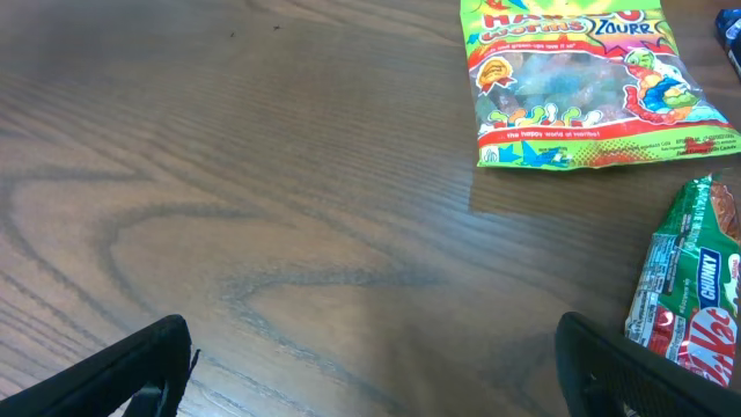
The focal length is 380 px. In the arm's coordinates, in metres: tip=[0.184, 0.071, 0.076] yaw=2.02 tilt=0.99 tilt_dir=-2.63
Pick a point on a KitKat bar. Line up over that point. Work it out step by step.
KitKat bar: at (680, 322)
Where the gripper would land: (385, 387)
Offset right in the picture ≈ 0.125 m
Offset up in the picture ≈ 0.022 m
Picture right, in the arm's axes = (cos(yaw), sin(yaw)) = (cos(2.02), sin(2.02)) = (-0.434, 0.901)
Picture up, in the arm's axes = (-sin(yaw), cos(yaw)) = (-0.901, -0.434)
Move = offset right * picture right + offset up * picture up = 0.125 * (-0.434, 0.901) + 0.022 * (-0.901, -0.434) = (-0.074, 0.103) m
Goal = tip + move = (0.184, 0.071) + (-0.074, 0.103) = (0.110, 0.174) m
Distance to move = sqrt((-0.074)^2 + 0.103^2) = 0.127 m
Lined up before the move (within 0.02 m)? 0.127 >= 0.02, so no
